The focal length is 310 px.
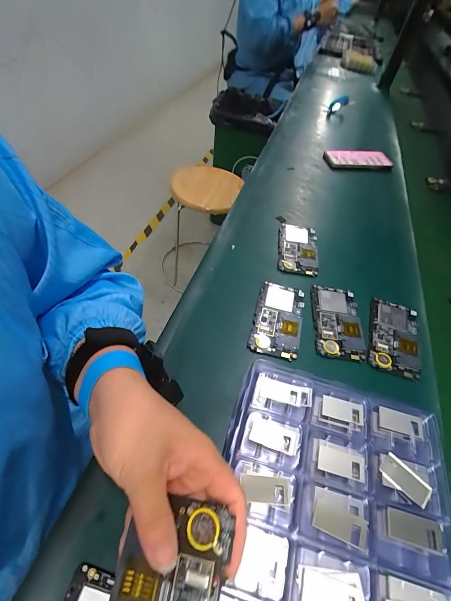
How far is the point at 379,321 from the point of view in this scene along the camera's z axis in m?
0.457

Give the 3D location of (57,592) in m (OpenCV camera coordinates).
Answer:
(-0.134, 0.233, 0.248)

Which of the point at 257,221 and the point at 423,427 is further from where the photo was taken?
the point at 257,221

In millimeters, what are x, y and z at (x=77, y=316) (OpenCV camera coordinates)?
(-127, 14, 269)

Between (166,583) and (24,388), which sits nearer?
(166,583)

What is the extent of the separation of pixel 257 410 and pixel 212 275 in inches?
9.40

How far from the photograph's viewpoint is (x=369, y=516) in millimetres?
269

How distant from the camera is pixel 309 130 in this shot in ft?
2.986

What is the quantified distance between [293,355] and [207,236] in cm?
130.4

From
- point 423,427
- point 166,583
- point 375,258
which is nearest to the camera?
point 166,583

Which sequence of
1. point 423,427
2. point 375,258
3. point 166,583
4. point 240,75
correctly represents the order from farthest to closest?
1. point 240,75
2. point 375,258
3. point 423,427
4. point 166,583

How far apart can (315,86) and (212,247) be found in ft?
3.313

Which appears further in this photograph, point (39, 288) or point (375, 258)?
point (375, 258)

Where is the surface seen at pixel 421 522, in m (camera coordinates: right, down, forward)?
(0.171, 0.193, 0.271)

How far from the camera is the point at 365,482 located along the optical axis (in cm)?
28.6

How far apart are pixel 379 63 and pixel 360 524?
62.94 inches

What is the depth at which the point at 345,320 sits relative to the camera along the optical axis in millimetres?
452

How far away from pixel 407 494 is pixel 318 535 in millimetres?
93

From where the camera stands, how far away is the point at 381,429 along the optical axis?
327 mm

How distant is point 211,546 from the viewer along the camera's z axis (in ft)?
0.597

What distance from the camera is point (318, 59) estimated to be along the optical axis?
125.5cm

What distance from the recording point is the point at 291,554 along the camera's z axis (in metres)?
0.249

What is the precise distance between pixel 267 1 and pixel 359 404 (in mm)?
1306
